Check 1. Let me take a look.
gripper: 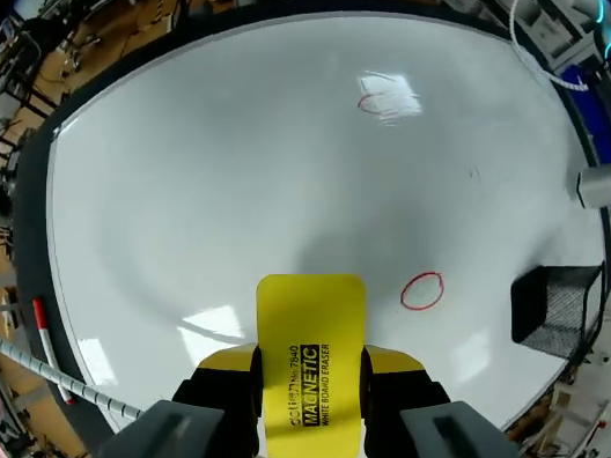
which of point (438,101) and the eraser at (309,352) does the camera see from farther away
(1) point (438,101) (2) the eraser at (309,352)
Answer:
(1) point (438,101)
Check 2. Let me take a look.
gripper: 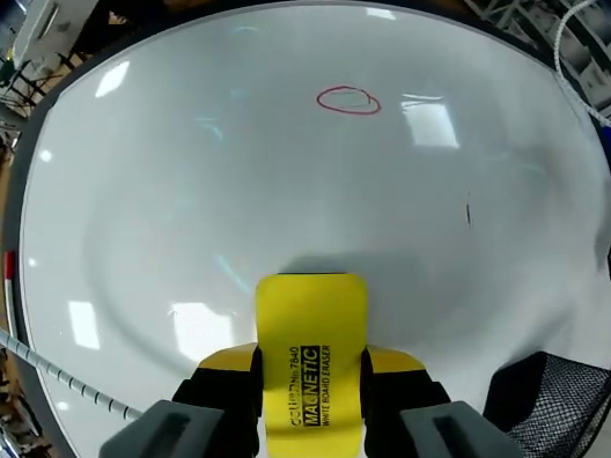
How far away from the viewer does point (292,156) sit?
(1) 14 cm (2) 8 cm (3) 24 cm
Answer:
(1) 14 cm
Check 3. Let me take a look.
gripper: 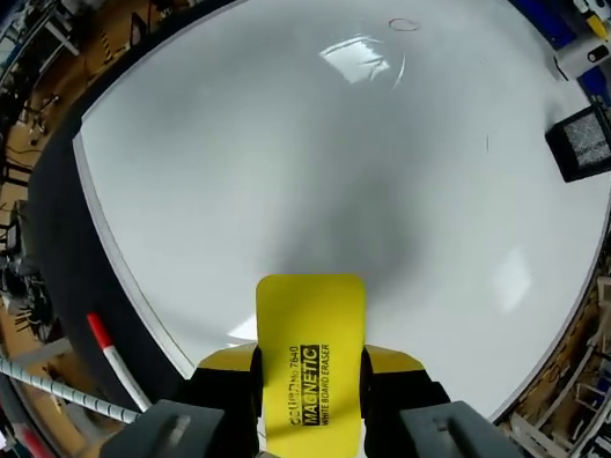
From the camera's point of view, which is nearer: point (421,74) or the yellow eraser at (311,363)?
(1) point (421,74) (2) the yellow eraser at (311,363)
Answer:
(2) the yellow eraser at (311,363)
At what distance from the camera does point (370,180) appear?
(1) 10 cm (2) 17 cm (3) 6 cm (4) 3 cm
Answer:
(2) 17 cm
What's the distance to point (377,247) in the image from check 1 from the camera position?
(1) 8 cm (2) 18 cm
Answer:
(2) 18 cm
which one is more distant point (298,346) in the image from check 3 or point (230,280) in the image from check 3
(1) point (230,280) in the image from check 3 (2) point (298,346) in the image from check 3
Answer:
(1) point (230,280) in the image from check 3
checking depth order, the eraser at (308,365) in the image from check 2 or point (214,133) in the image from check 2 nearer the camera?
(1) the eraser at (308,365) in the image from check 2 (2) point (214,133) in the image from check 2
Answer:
(1) the eraser at (308,365) in the image from check 2
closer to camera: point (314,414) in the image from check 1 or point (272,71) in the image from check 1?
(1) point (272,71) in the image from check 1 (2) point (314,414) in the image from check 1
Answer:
(2) point (314,414) in the image from check 1
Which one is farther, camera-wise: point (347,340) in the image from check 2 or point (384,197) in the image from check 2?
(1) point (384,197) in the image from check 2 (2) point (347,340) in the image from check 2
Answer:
(1) point (384,197) in the image from check 2
